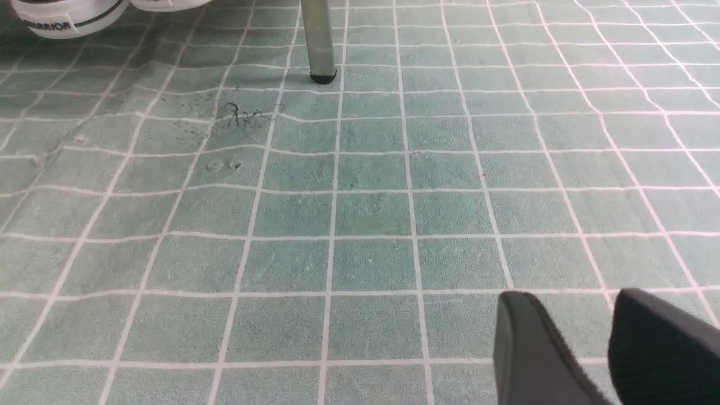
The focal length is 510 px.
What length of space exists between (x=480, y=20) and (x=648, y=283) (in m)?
0.328

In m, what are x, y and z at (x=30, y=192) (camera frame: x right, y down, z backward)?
(-0.212, -0.012, -0.319)

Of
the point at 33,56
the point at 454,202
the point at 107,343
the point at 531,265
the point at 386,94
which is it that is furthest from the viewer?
the point at 33,56

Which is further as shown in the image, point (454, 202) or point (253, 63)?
point (253, 63)

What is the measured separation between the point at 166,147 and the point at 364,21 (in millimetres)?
246

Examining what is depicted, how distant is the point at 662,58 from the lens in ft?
1.460

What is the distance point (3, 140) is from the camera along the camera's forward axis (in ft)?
1.179

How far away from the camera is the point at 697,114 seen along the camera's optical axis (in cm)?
38.3

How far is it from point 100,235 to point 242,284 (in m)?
0.094

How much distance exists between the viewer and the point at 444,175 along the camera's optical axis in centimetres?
33.2

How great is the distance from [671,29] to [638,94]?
0.139 meters

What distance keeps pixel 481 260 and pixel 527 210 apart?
5.3 cm

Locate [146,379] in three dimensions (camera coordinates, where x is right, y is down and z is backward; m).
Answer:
(-0.101, 0.075, -0.230)

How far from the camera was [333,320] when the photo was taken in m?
0.252

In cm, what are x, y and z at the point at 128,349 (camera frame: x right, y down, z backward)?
(-11.4, 6.5, -24.1)

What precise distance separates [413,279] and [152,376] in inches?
5.22

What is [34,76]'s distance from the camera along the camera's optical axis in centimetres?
42.4

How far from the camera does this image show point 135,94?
40.1 centimetres

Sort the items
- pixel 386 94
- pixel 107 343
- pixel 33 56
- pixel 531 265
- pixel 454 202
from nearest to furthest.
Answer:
pixel 107 343, pixel 531 265, pixel 454 202, pixel 386 94, pixel 33 56

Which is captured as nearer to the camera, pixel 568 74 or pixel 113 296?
pixel 113 296

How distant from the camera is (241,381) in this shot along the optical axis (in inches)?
9.03

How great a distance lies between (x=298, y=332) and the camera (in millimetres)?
247
